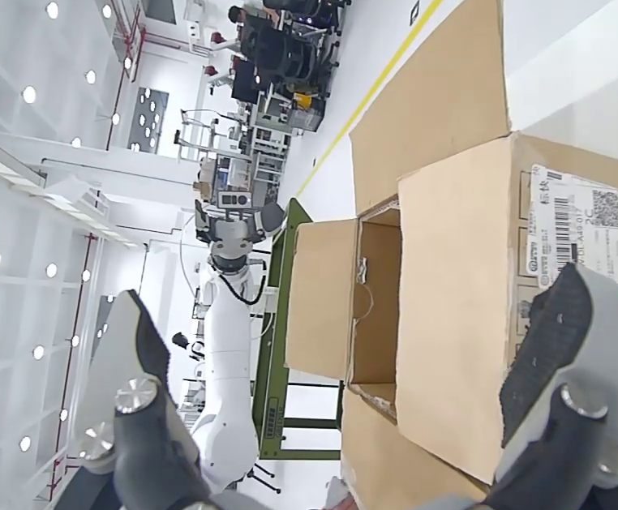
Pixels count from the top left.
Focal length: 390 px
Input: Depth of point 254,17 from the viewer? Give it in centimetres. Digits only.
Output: 420.5
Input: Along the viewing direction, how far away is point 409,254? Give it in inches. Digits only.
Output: 13.8
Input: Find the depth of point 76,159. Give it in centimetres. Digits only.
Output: 580.6
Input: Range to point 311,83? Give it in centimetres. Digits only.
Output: 451.6
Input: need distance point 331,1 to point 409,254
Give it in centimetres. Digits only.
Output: 446.1
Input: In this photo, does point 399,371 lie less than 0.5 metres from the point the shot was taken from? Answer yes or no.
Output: yes
